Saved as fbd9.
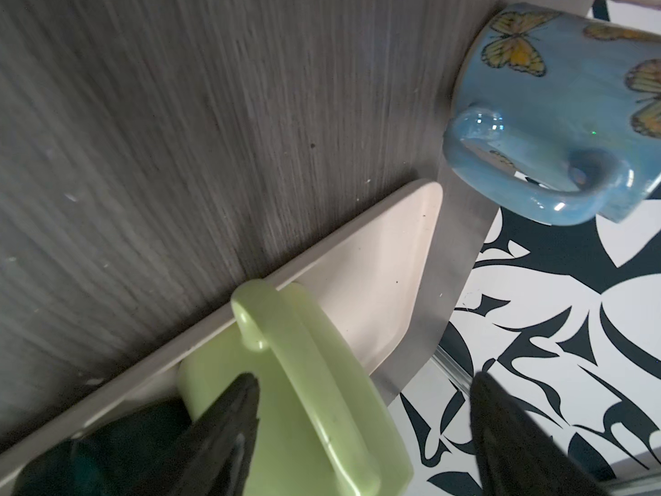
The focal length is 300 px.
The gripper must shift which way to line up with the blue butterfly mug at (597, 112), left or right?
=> right
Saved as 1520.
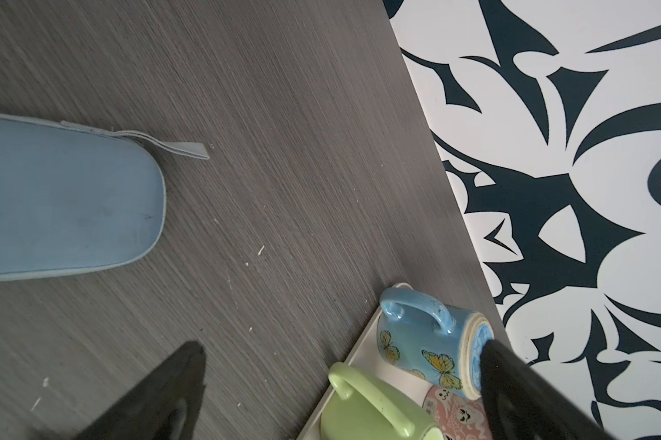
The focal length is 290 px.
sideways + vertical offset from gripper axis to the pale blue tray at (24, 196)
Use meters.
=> 0.166 to the left; 0.017 up
